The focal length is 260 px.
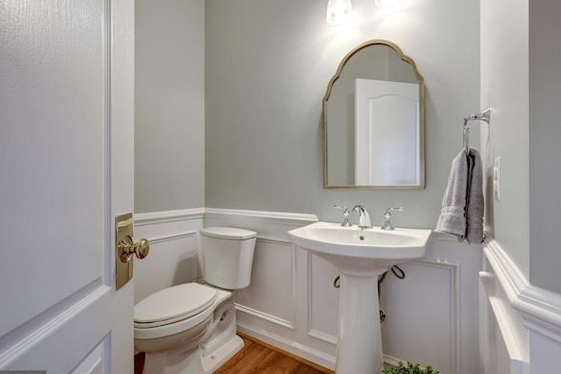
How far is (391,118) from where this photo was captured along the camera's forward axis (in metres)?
1.38

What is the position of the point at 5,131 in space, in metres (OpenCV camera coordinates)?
(-0.33, -0.07, 0.31)

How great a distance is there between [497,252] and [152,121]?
6.38 feet

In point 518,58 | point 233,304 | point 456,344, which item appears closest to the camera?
point 518,58

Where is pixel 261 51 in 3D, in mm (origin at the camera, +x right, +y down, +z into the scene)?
(-133, -961, 1850)

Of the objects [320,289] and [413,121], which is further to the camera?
[320,289]

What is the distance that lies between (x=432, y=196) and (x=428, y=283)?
429 mm

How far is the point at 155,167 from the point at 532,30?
74.8 inches

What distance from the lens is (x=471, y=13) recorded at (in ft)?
3.84

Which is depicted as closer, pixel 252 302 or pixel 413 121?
pixel 413 121

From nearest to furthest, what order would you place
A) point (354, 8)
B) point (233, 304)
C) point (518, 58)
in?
point (518, 58) → point (354, 8) → point (233, 304)

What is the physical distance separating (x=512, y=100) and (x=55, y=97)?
90 cm

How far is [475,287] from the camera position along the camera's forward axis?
1.14 m

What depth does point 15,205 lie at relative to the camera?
32cm

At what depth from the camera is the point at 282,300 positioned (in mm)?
1725

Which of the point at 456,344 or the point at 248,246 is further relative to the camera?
the point at 248,246

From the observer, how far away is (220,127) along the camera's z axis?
207 cm

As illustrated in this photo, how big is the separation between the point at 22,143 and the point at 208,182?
5.98 ft

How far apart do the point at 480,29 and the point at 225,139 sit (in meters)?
1.62

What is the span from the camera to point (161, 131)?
186cm

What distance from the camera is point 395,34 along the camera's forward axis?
53.5 inches

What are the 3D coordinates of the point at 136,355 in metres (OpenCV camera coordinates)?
(-0.93, 1.09, 1.66)

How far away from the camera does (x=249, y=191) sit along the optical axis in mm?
1903
